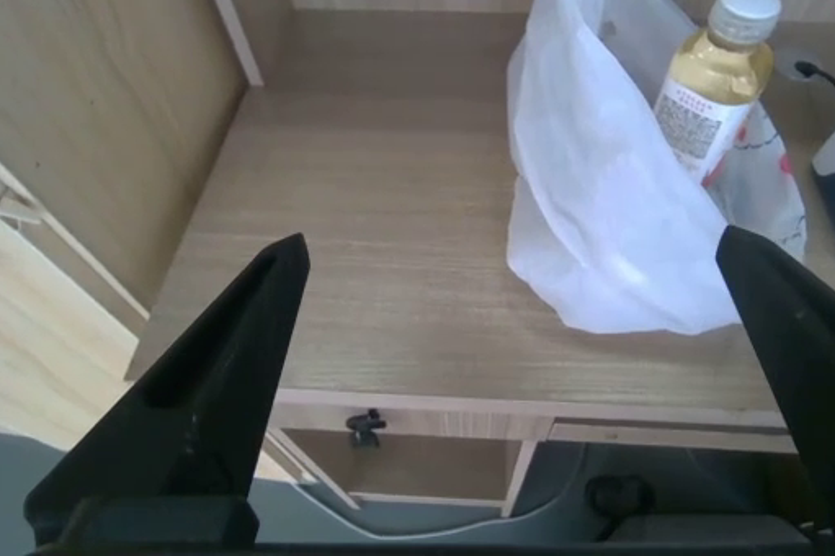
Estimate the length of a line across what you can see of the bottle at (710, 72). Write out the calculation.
Actual size ≈ 6.0 cm
Edges: (676, 53), (756, 99)
Apparent size = √((756 - 676)² + (99 - 53)²) = 92 px
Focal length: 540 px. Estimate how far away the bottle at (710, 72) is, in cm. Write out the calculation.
Distance from the camera = focal length · actual size / apparent size = 540 · 6.0 / 92 = 35.2 cm
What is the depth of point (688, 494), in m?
0.985
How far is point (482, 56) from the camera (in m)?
0.577
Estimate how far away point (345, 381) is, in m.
0.373
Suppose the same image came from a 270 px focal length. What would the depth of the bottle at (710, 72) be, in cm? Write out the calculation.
Distance from the camera = focal length · actual size / apparent size = 270 · 6.0 / 92 = 17.6 cm
